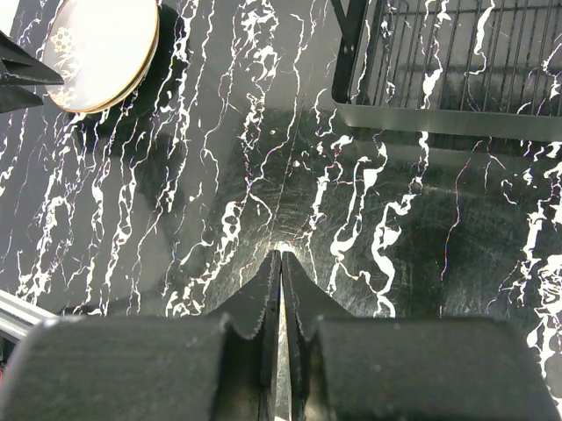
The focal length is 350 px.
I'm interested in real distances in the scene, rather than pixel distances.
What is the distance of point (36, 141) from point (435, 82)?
57.6cm

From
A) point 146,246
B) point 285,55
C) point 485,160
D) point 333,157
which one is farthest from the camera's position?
point 146,246

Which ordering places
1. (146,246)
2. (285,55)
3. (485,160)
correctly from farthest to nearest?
(146,246) > (285,55) > (485,160)

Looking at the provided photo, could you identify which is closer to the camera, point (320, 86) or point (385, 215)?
point (385, 215)

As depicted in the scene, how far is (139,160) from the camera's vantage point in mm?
454

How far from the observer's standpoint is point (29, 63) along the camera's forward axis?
430 millimetres

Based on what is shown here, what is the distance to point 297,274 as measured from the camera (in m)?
0.113

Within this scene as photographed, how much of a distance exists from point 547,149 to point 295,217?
23.3cm

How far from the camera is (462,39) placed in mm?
329

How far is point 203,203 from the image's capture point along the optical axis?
408mm

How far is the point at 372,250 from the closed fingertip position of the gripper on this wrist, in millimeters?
202

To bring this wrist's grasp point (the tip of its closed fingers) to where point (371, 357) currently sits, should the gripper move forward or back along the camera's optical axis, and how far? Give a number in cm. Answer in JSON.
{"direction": "back", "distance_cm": 11.3}

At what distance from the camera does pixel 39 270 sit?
0.491 metres

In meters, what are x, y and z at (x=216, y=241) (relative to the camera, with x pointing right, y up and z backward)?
(-0.078, -0.031, -0.394)

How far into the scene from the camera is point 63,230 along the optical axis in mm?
486

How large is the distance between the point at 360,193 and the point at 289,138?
10.2 centimetres

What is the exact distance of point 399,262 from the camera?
0.321 metres

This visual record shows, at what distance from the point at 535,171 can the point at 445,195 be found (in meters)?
0.073

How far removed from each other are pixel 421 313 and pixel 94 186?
0.442 metres

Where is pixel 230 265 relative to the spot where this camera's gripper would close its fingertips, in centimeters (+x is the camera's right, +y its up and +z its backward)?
(-5.8, -3.8, -23.4)

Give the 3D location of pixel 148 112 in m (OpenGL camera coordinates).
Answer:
(-0.182, 0.137, -0.460)

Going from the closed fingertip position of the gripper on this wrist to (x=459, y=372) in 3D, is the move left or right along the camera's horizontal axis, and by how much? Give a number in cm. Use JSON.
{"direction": "right", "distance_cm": 1.8}

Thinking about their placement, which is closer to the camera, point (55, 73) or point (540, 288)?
point (540, 288)

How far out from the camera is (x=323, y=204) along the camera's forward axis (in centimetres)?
35.5

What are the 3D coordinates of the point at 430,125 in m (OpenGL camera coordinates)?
(0.126, 0.076, -0.295)

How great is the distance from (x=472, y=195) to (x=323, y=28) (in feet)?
0.796

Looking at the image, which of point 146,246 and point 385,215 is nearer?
point 385,215
